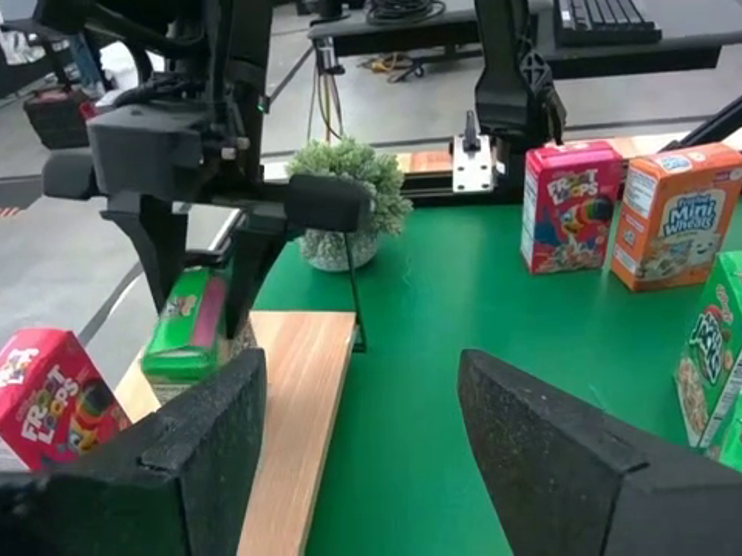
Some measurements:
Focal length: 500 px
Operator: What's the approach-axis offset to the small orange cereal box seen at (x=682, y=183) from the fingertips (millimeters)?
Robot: 314
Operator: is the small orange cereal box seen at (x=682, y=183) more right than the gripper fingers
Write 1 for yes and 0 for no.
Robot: 1
